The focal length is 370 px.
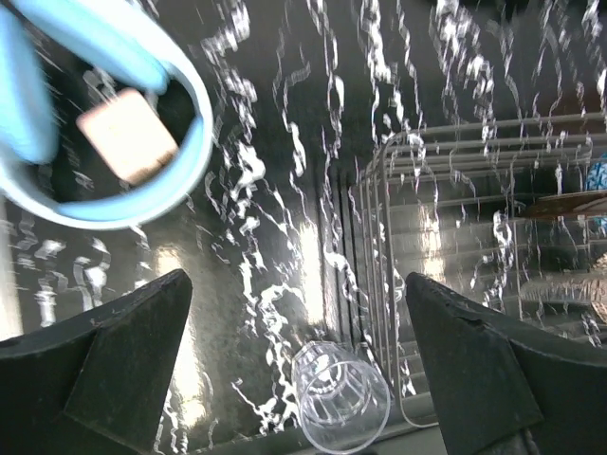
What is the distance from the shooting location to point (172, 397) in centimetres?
37.3

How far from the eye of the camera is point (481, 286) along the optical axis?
0.452m

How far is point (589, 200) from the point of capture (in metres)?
0.338

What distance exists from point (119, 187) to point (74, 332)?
311mm

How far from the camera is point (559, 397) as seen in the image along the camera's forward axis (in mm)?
62

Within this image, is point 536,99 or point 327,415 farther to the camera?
point 536,99

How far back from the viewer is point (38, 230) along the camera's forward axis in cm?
34.3

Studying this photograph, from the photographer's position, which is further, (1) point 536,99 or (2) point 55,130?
(1) point 536,99

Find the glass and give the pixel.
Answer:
(342, 393)

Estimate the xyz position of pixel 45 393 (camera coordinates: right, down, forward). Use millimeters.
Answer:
(-46, 29, 65)

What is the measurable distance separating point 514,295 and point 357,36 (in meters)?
0.368

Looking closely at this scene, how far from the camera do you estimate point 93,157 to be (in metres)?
0.352

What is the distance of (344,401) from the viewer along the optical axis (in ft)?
1.345

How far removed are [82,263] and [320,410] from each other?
0.288m

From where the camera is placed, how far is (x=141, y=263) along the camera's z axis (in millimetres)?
365

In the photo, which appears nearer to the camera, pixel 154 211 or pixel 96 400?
pixel 96 400

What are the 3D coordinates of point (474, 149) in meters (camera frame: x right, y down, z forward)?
(0.207, -0.099, 0.447)

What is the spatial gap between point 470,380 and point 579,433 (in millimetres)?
33

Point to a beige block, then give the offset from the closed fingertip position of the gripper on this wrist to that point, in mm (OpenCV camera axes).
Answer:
[129,132], offset (-145, -102, 158)
